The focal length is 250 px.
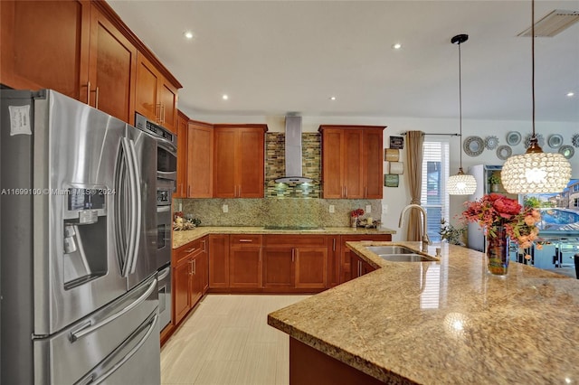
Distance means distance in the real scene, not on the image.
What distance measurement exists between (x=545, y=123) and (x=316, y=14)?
5040mm

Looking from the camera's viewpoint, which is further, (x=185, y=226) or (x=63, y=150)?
(x=185, y=226)

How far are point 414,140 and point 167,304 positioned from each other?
4159 millimetres

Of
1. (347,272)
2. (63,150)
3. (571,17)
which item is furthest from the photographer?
(347,272)

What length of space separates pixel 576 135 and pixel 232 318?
6.39 meters

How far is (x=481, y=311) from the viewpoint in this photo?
40.3 inches

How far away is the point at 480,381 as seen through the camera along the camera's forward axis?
63 cm

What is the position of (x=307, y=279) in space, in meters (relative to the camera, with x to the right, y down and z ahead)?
(0.25, 1.22, 3.50)

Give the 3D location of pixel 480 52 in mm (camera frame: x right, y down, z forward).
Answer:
(1751, -1279, 2291)

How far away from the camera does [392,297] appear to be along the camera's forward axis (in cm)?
116

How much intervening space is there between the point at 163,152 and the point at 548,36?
130 inches

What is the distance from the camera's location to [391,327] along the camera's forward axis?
2.90ft

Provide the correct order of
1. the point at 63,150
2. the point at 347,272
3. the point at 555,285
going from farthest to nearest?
the point at 347,272 > the point at 555,285 > the point at 63,150

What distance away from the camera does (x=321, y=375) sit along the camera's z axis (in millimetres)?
903

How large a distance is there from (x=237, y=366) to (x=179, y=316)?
863 mm

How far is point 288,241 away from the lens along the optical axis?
11.5ft

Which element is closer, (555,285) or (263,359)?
(555,285)

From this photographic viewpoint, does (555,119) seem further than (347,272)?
Yes

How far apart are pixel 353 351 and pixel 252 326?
7.35ft

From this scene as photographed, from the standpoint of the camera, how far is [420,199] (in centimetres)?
416

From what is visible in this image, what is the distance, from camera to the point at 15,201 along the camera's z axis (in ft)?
3.15

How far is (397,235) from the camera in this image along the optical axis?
4.20 meters

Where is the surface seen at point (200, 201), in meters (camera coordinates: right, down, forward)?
(-1.45, 0.14, 4.07)
